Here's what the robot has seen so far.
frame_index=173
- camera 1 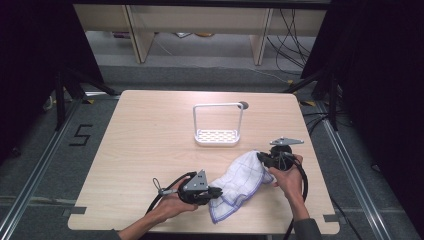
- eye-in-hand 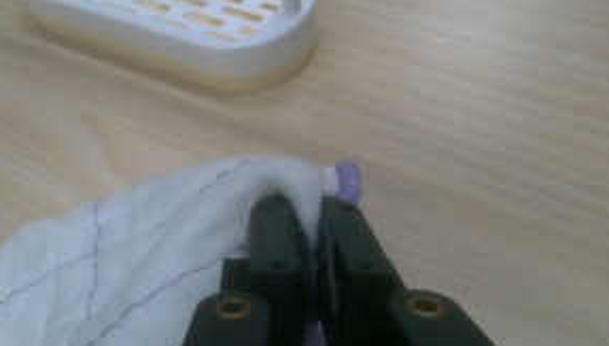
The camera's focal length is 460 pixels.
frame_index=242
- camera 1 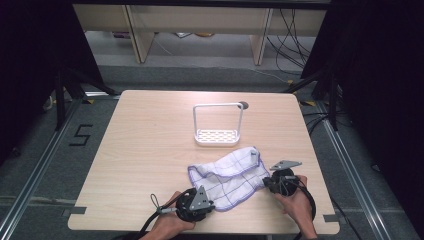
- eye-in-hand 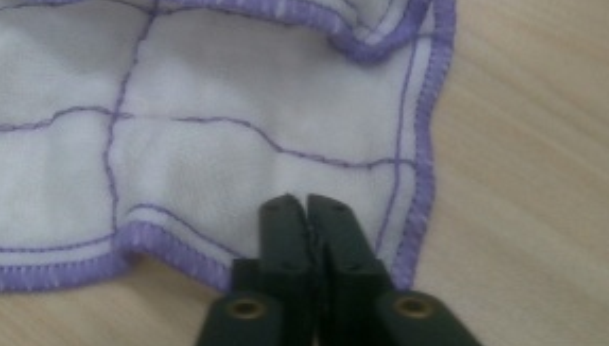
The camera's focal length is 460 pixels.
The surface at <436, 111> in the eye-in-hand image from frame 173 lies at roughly 19.5 cm from the camera.
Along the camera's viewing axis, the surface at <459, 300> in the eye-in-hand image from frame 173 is 15.1 cm out.
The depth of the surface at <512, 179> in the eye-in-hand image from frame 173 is 17.5 cm.
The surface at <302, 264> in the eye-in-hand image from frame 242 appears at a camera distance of 7.8 cm.
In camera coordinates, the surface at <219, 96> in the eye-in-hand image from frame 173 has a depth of 20.6 cm.
